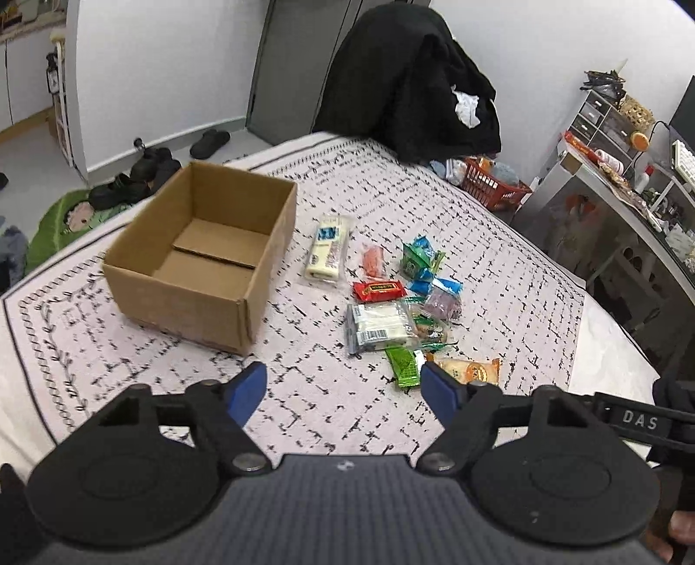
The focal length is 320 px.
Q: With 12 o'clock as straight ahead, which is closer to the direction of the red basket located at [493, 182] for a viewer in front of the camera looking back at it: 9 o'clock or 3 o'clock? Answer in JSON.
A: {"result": "9 o'clock"}
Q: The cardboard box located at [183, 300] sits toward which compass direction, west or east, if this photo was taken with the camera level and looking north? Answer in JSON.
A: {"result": "west"}
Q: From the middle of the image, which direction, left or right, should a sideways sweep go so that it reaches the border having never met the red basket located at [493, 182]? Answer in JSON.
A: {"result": "left"}
